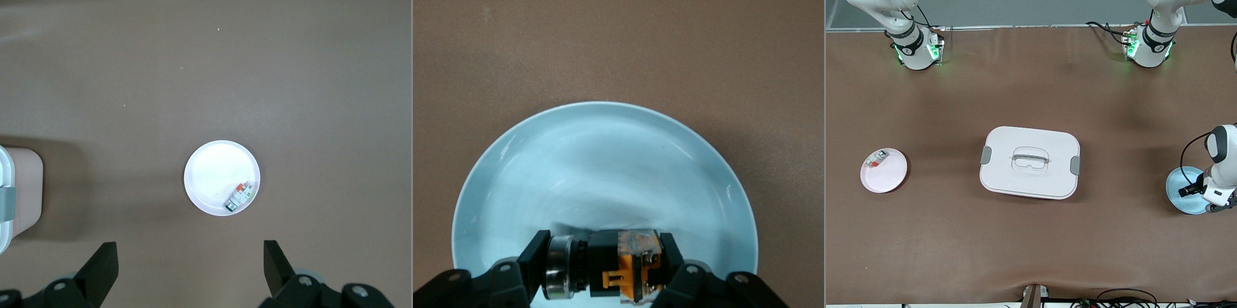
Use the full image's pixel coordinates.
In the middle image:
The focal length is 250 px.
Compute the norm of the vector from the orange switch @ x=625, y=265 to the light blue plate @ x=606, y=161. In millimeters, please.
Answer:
Roughly 62mm in a straight line.
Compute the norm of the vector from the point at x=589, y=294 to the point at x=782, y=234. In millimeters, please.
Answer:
Roughly 136mm in a straight line.
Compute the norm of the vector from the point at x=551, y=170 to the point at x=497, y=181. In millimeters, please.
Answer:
Roughly 34mm in a straight line.
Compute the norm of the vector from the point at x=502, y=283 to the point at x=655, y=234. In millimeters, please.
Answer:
Roughly 84mm in a straight line.
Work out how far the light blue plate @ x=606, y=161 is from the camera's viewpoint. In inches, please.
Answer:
Looks like 6.1in.
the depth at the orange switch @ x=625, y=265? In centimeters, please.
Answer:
Its depth is about 12.7cm.
